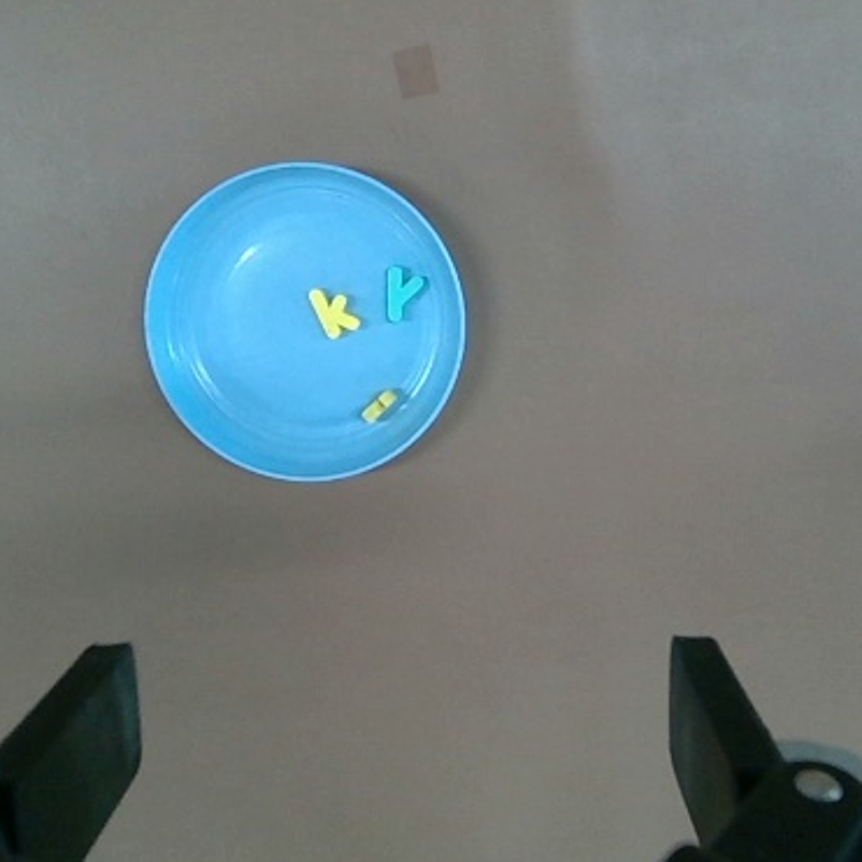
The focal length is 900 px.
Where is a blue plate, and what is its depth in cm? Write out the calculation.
Pixel: (275, 393)
Edges: (145, 321), (463, 321)
Size in pixels = 463 − 145 = 318 px
True size ≈ 19.6 cm
Distance from the camera = focal length × true size / size in pixels = 900 × 19.6 / 318 = 55.5 cm
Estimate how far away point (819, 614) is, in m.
0.59
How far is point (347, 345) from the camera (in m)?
0.57
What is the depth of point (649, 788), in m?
0.61
